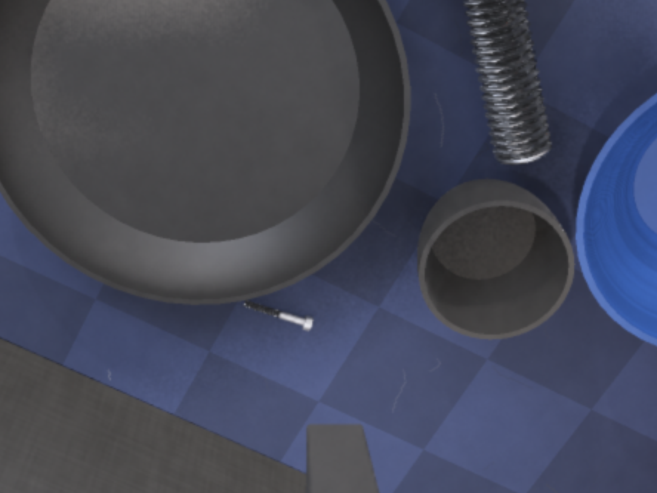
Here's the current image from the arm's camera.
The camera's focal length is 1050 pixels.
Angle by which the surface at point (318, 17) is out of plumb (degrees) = 90
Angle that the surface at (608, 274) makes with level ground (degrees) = 56
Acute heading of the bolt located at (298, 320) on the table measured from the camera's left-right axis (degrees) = 20
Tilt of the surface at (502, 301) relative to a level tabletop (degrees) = 80
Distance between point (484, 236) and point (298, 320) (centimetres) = 7.6
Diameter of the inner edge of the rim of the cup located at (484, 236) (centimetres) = 4.8
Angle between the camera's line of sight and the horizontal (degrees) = 65
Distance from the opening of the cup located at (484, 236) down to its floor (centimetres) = 3.2
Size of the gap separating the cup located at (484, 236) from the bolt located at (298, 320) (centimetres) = 4.9
